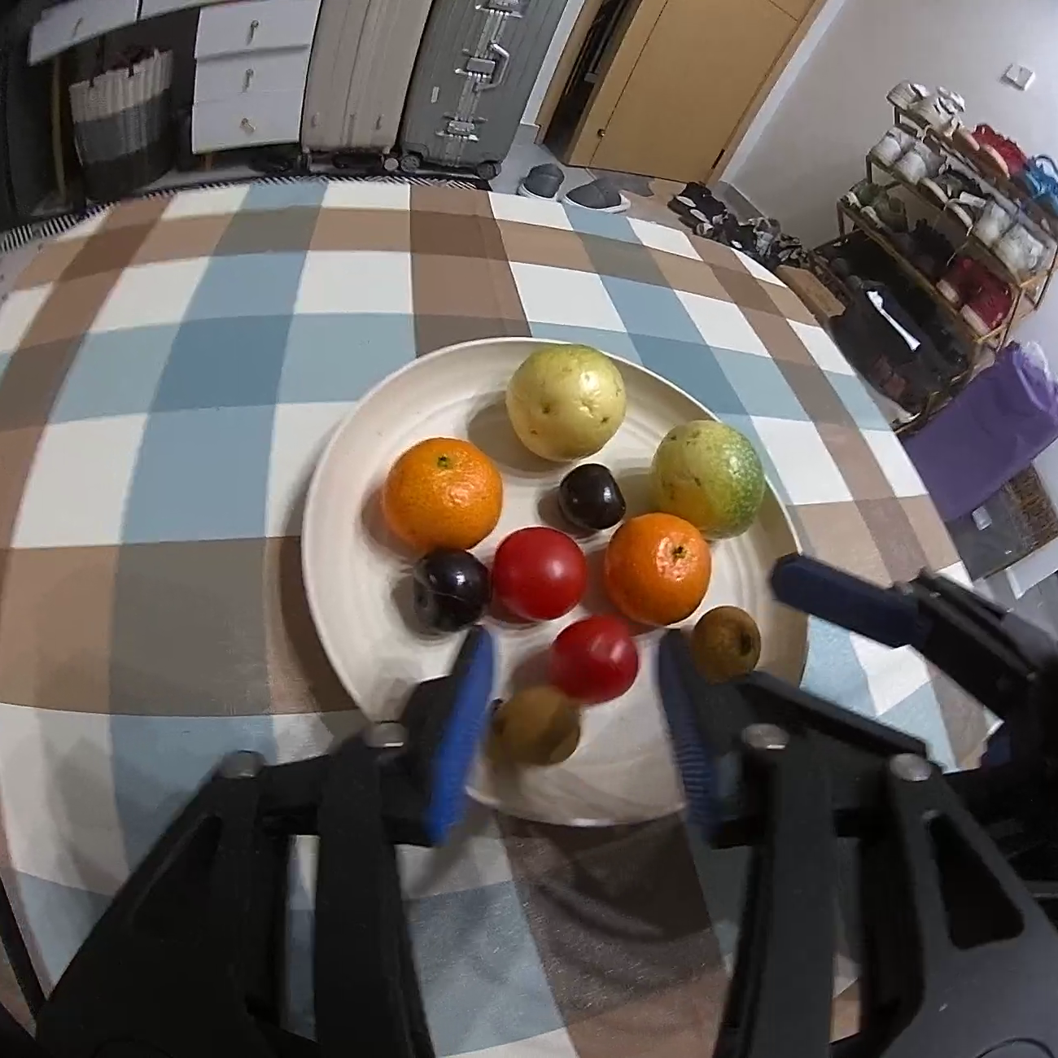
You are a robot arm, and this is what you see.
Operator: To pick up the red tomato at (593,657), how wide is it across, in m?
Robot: 0.030 metres
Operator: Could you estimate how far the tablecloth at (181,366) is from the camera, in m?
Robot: 0.177 metres
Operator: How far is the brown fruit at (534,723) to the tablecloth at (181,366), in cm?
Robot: 22.2 centimetres
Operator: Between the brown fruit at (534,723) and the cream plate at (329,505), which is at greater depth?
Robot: the cream plate
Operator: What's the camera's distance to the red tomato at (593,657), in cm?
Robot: 14.4 centimetres
